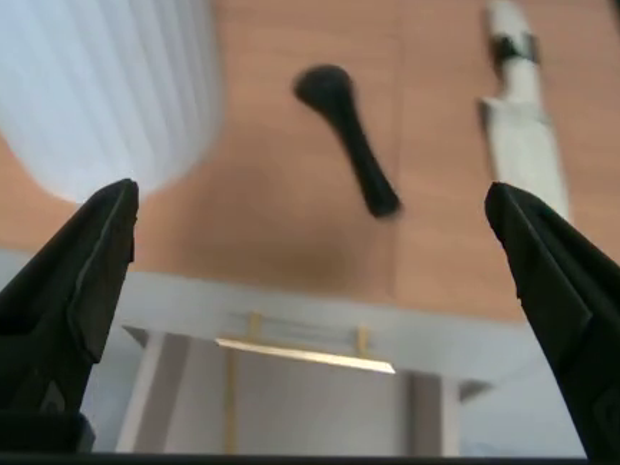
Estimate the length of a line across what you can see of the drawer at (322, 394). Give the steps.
Real size ≈ 36.3 cm
Endpoints: (133, 392), (459, 396)
Size in pixels = √((459 − 133)² + (396 − 392)²) = 326 px
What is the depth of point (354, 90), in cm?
37.5
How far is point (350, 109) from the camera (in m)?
0.36
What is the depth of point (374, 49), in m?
0.45
